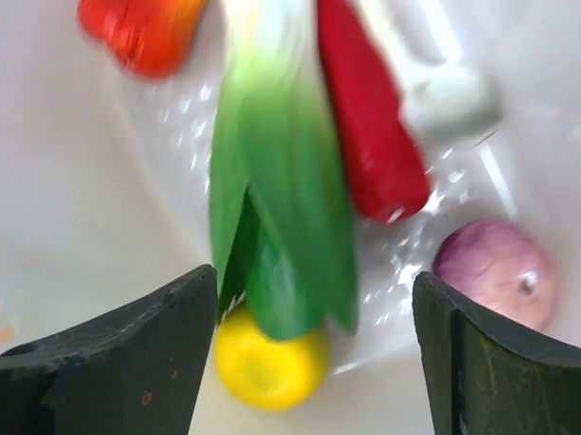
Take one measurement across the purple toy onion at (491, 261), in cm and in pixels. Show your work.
True size ≈ 6.3 cm
Opposite edges: (446, 239), (557, 294)
Size in the image = sqrt((557 - 446)^2 + (294 - 239)^2) = 124 px
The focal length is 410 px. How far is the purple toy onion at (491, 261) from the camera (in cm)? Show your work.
Distance = focal length * true size / size in the image = 410 * 6.3 / 124 = 20.8 cm
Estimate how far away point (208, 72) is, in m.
0.268
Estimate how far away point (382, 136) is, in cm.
21.5
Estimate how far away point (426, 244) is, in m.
0.272
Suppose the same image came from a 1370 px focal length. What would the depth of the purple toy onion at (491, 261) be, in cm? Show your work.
Distance = focal length * true size / size in the image = 1370 * 6.3 / 124 = 69.6 cm
